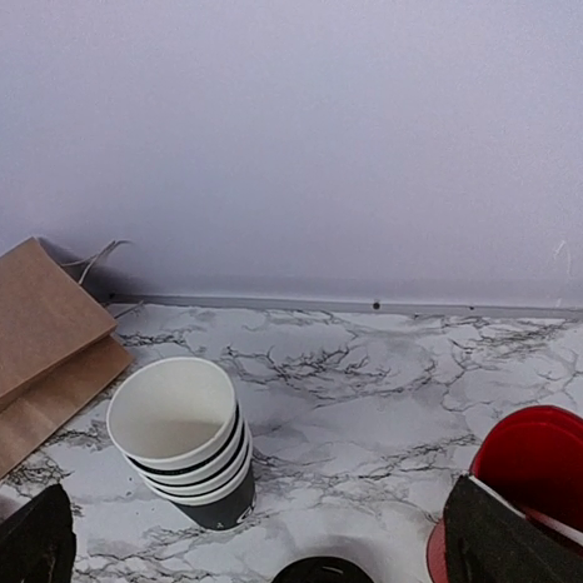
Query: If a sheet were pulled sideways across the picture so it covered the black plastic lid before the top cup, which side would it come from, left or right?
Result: right
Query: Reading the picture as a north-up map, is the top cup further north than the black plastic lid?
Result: yes
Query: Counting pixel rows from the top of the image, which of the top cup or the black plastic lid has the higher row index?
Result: the black plastic lid
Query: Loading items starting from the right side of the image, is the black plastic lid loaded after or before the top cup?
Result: before
